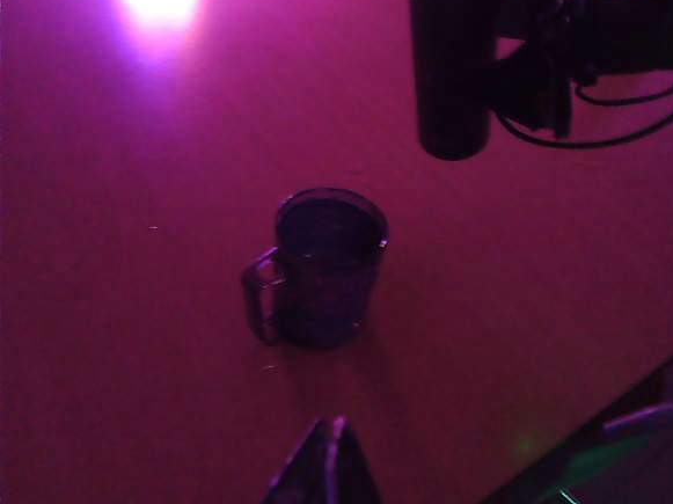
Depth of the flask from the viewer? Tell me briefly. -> Around 37.2 centimeters.
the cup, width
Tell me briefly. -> I'd put it at 7.6 centimeters.
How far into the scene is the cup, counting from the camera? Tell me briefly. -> Approximately 33.7 centimeters.
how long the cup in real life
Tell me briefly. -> I'd put the cup at 12.3 centimeters.
